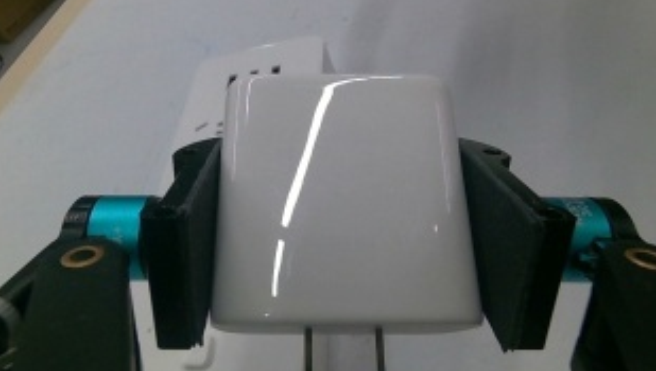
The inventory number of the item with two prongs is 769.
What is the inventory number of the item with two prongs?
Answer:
Its inventory number is 769.
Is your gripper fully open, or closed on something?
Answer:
Closed on an object
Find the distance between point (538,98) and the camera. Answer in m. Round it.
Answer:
Approx. 0.25 m
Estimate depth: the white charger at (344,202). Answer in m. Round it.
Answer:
Approx. 0.09 m
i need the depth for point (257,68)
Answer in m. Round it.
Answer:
Approx. 0.28 m
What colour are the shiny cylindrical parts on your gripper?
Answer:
Teal blue
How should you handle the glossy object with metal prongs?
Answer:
Grip its sides, avoid bending the prongs
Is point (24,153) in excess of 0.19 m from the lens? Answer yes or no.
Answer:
Yes
